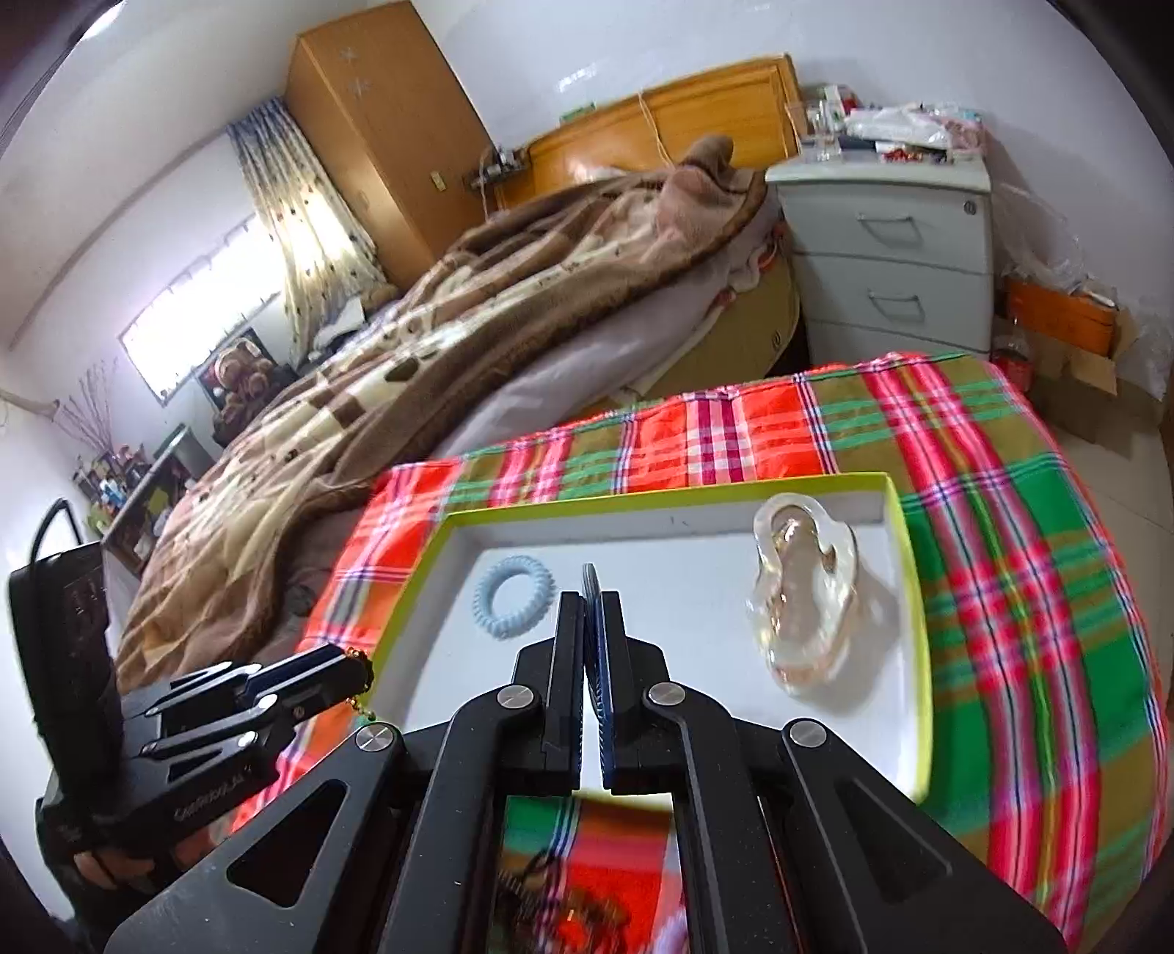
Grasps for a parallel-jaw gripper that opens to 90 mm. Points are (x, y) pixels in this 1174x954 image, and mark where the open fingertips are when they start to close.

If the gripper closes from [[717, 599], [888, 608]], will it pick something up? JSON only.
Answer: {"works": true}

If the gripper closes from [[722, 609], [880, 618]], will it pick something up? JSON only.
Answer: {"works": true}

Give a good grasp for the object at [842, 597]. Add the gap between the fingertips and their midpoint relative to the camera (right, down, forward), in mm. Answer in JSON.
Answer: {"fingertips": [[730, 591], [875, 593]], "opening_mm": 69, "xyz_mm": [98, 45, 183]}

